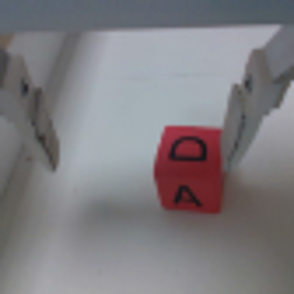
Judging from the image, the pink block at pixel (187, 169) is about 4.3cm long.
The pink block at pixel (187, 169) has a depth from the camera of 18.0cm.
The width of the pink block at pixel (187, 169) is 3.1cm.
